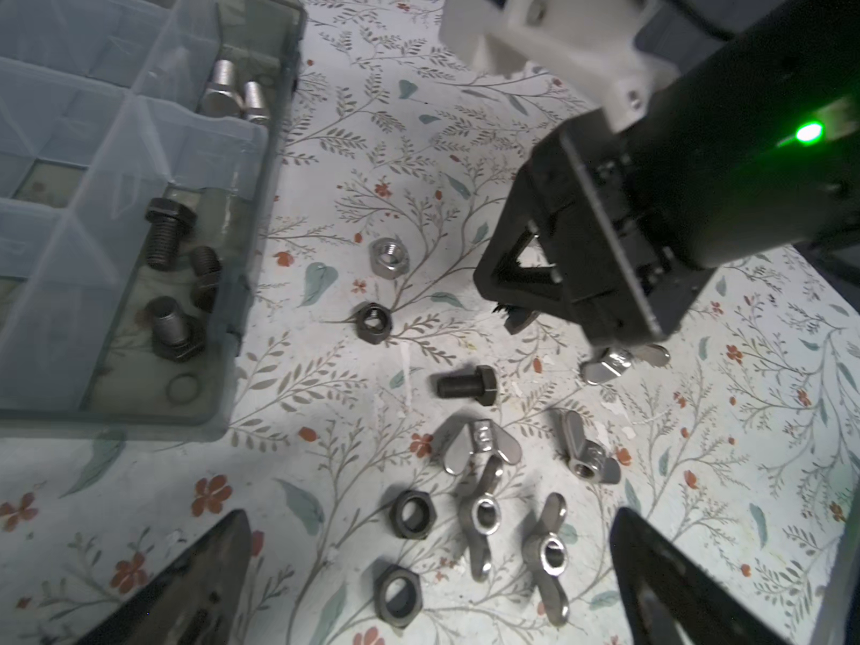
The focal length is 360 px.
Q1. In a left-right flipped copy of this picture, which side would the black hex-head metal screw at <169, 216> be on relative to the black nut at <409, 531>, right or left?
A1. right

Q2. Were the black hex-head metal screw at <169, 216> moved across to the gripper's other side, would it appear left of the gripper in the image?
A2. no

